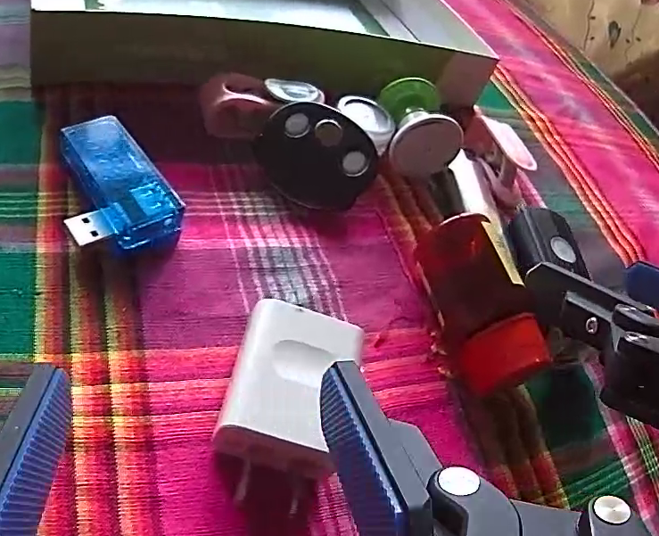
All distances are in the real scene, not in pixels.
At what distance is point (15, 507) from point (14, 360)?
7.1 centimetres

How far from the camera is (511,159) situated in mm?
237

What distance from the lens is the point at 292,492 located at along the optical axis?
135 millimetres

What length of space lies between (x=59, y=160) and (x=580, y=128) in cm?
33.1

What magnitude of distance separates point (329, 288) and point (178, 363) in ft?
0.190

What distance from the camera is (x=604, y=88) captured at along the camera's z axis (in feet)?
1.445

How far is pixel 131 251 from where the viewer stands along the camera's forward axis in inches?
6.18

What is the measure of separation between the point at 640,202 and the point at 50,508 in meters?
0.356

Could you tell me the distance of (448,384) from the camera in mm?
176

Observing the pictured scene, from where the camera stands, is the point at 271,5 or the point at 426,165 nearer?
the point at 426,165

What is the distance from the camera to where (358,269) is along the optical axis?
19.3cm

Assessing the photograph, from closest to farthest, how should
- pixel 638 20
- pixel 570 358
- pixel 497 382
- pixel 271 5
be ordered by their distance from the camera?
1. pixel 497 382
2. pixel 570 358
3. pixel 271 5
4. pixel 638 20

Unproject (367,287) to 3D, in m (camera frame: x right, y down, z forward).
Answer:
(0.013, 0.007, 0.189)

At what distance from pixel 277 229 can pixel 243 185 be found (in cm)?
2.3

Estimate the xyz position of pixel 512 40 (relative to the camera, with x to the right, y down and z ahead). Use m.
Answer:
(0.165, -0.186, 0.425)

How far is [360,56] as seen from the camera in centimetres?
24.6

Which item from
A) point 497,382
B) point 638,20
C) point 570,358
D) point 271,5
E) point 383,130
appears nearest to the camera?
point 497,382

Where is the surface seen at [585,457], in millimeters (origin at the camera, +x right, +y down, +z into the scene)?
(97, 68, 178)

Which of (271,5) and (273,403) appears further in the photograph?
(271,5)

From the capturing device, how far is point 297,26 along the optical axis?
0.721 ft

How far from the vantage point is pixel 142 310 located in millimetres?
152

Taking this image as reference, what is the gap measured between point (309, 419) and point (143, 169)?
0.096m
